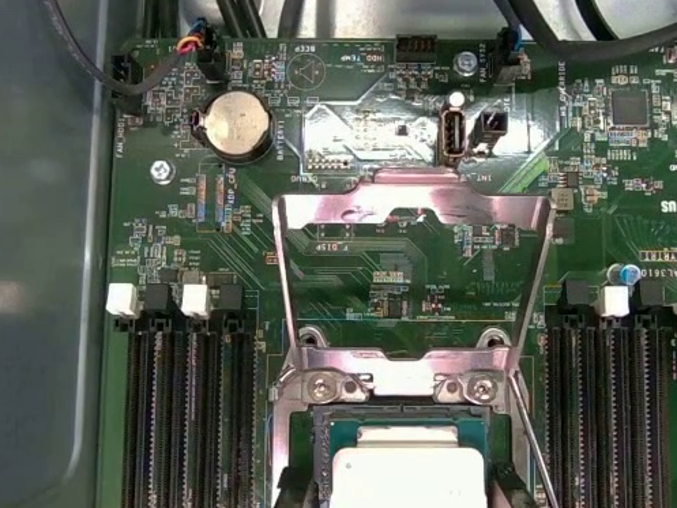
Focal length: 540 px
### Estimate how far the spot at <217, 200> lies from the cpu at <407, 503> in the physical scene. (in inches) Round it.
~4 inches

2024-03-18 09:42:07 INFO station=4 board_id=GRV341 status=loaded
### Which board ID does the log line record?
The log line records the board ID GRV341.

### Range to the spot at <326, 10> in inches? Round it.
~8 inches

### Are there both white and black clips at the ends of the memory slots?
Yes, the memory slots have both white and black clips.

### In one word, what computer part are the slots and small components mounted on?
Motherboard

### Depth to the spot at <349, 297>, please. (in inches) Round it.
~6 inches

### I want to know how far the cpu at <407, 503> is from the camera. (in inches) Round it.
~5 inches

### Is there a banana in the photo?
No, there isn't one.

